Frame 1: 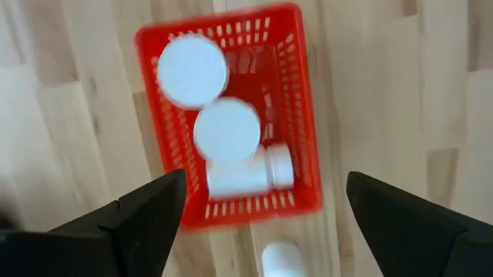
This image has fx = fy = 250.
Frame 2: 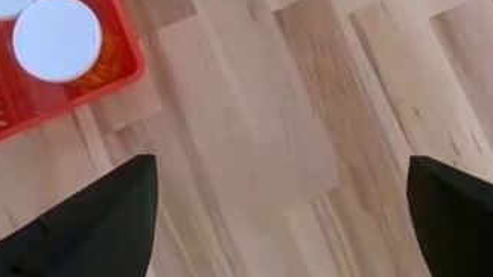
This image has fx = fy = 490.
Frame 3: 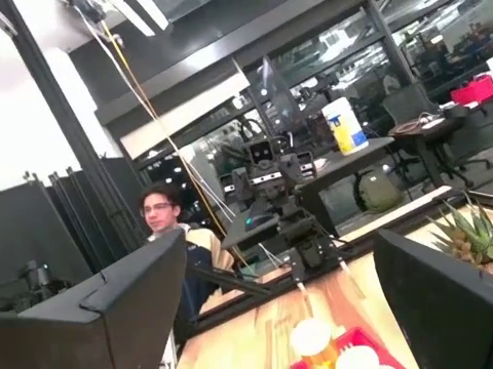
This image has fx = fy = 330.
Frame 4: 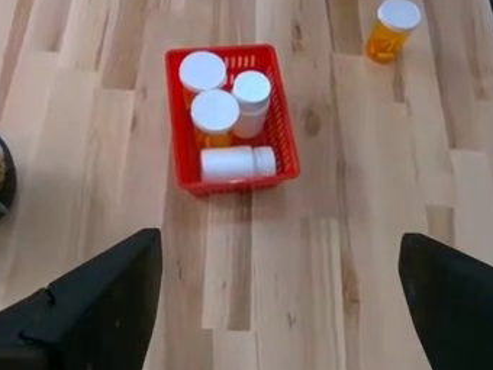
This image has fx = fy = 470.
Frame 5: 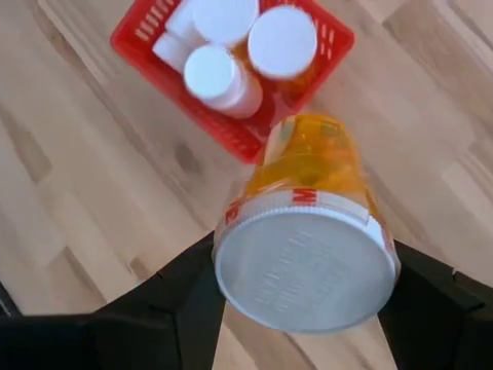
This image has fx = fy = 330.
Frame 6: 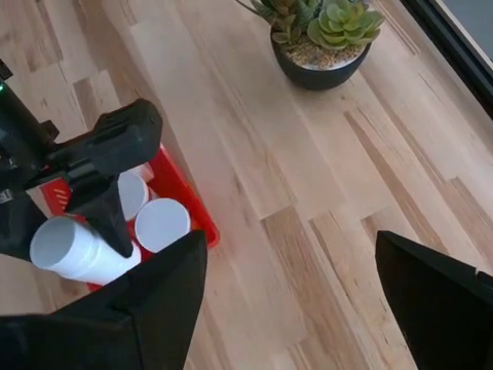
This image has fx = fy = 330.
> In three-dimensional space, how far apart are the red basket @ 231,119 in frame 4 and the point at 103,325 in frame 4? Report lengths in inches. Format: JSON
{"estimate_in": 14.6}
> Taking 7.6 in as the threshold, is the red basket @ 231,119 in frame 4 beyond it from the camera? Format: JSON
{"estimate": true}
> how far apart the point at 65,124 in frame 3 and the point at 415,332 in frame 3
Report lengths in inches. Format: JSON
{"estimate_in": 32.5}
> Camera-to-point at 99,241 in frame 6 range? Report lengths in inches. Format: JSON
{"estimate_in": 9.2}
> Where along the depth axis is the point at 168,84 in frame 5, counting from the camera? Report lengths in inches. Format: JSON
{"estimate_in": 10.1}
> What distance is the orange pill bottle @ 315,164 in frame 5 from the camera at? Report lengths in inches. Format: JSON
{"estimate_in": 3.5}
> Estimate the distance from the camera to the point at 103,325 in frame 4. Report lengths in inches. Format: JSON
{"estimate_in": 2.8}
